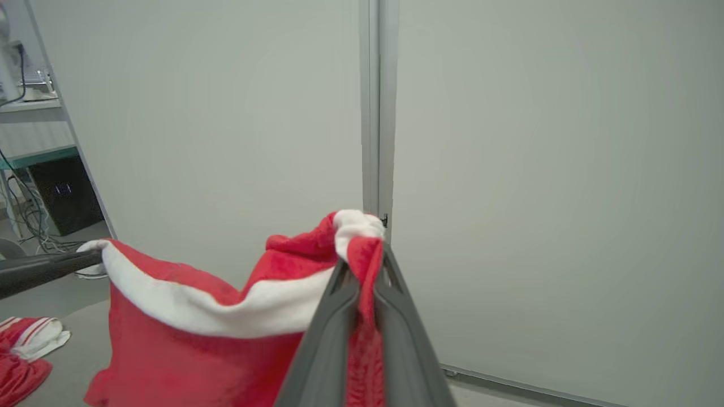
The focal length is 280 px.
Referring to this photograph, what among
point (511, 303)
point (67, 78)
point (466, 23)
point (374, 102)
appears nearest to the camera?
point (466, 23)

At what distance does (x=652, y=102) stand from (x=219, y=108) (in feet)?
2.595

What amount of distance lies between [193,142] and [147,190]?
26.0 cm

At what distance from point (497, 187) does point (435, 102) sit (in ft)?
0.633

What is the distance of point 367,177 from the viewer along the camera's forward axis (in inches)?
22.98

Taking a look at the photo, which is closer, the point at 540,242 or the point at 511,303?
the point at 540,242

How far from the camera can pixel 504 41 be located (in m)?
0.422

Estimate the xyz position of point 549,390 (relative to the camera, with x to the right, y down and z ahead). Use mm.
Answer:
(452, 443, 645)

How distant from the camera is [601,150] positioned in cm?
44.0

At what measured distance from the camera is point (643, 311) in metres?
0.514

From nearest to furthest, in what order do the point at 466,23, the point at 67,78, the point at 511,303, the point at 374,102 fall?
the point at 466,23 → the point at 374,102 → the point at 511,303 → the point at 67,78

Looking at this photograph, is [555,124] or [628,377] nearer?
[555,124]

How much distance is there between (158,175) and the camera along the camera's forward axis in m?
0.760

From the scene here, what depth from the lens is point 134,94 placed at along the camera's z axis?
2.216ft

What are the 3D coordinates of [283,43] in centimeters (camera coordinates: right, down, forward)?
(-14.6, -30.6, 52.4)

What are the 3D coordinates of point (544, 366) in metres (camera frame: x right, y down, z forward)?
(0.424, 0.369, 0.625)

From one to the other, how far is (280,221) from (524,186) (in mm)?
538

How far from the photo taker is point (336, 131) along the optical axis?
1.847ft

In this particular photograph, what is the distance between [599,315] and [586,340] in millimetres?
70

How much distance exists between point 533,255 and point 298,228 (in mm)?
511

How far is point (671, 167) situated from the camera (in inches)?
16.43

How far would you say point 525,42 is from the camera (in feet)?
1.361

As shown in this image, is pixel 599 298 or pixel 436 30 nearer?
pixel 436 30
